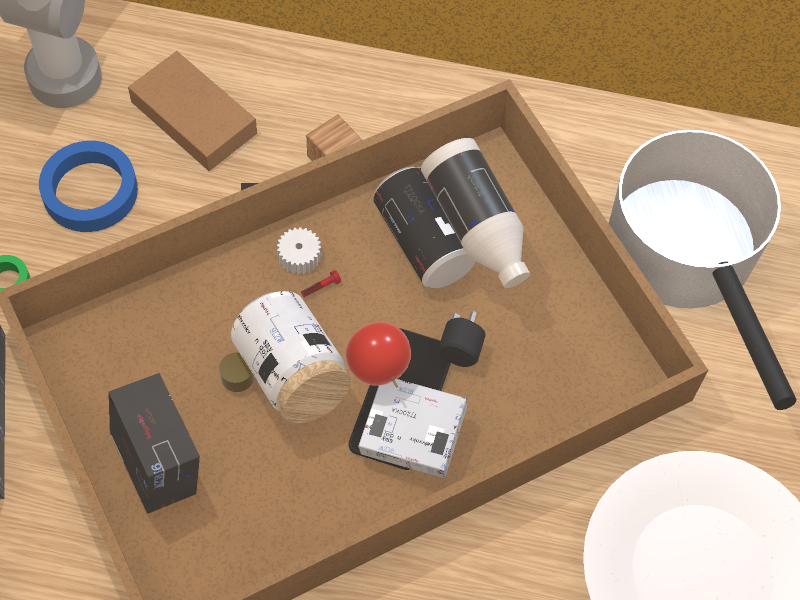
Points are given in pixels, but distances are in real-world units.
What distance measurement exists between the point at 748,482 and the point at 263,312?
1.687 ft

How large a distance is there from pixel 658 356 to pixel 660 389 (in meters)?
0.09

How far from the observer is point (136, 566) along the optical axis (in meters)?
1.37

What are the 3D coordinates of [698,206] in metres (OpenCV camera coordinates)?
(0.334, -0.105, 1.580)

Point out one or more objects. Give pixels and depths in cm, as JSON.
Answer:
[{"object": "gear", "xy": [299, 250], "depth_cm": 151.5}, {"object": "box", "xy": [193, 110], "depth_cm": 158.8}]

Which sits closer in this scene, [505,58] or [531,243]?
[531,243]

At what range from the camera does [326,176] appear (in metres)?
1.53

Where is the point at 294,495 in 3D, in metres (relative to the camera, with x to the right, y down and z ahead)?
(-0.105, 0.195, 1.407)

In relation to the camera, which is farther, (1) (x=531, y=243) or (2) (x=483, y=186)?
(1) (x=531, y=243)

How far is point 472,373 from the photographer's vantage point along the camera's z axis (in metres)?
1.48

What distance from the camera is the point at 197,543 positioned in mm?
1381

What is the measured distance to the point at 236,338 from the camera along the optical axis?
1.42 meters

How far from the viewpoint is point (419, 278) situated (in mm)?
1527

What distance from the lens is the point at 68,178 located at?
157.7cm

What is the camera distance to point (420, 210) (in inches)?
58.69

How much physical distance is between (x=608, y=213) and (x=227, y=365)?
1.511ft

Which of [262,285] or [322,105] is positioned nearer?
[262,285]

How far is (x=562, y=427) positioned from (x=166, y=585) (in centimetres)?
42.8
